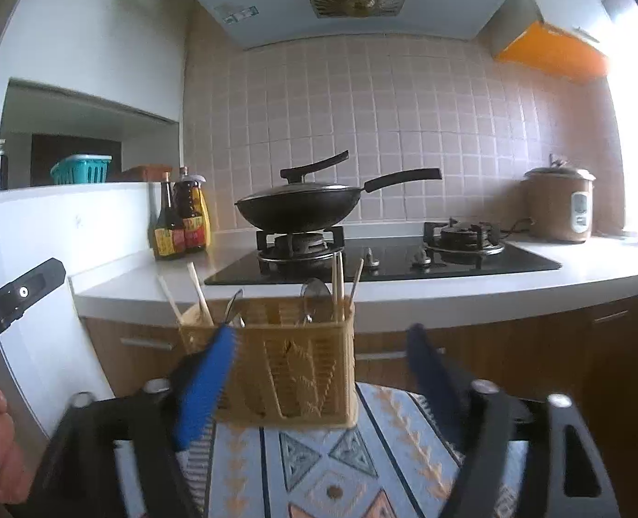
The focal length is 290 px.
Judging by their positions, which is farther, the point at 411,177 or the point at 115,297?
the point at 411,177

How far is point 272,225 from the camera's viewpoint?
0.624 metres

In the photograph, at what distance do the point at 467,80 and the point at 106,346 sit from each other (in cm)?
137.4

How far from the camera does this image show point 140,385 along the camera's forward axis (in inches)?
20.17

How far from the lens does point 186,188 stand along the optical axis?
846 mm

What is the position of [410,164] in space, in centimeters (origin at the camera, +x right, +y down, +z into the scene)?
(30.9, -32.0, 89.2)

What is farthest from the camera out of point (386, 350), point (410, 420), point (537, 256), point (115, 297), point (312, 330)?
point (537, 256)

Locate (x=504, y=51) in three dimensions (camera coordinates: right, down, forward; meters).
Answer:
(0.667, -0.753, 0.652)

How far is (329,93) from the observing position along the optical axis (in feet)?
2.838

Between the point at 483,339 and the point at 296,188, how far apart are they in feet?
1.472

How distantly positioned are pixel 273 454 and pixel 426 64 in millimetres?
1144

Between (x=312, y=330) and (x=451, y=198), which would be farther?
(x=451, y=198)

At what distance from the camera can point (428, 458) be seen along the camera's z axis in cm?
22.4

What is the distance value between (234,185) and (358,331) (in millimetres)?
774

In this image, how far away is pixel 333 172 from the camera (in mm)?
929

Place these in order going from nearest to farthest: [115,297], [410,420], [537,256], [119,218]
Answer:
[410,420], [115,297], [537,256], [119,218]

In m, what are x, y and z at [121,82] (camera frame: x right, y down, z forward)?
(-0.589, -0.526, 0.570)

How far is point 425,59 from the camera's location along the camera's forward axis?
78.9 cm

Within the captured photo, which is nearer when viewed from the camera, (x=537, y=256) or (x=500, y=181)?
(x=537, y=256)

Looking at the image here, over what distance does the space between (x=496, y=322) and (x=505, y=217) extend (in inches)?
27.13

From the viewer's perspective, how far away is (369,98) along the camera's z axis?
0.855 meters

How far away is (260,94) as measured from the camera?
88.9 cm

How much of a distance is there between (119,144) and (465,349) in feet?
4.579
